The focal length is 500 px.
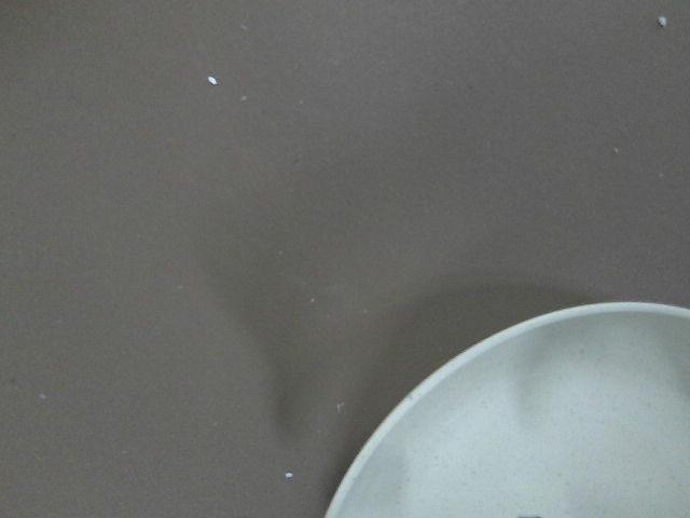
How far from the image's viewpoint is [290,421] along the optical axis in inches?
6.87

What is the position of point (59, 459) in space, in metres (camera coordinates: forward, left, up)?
(0.166, 0.095, -0.066)

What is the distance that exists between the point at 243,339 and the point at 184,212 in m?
0.05

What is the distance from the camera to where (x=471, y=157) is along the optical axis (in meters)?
0.18

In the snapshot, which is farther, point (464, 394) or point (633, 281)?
point (633, 281)

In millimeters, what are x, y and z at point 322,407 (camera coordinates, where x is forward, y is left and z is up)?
(176, 8, -51)

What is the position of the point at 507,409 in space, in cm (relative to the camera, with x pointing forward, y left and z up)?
(17.6, -5.7, -5.2)

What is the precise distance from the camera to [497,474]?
0.586 ft

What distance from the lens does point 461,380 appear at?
0.16 meters

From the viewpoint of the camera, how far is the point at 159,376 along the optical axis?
16.9 centimetres

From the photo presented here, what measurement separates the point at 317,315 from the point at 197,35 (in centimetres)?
10.3

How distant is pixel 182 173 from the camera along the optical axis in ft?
0.55

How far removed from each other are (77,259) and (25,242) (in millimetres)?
17

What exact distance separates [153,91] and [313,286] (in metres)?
0.08

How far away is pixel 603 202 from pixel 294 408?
135mm

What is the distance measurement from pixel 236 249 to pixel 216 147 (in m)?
0.04

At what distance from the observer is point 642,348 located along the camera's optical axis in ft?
0.56

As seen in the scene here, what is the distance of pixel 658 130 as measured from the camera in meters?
0.19

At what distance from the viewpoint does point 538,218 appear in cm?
18.3

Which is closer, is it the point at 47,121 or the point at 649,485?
the point at 47,121
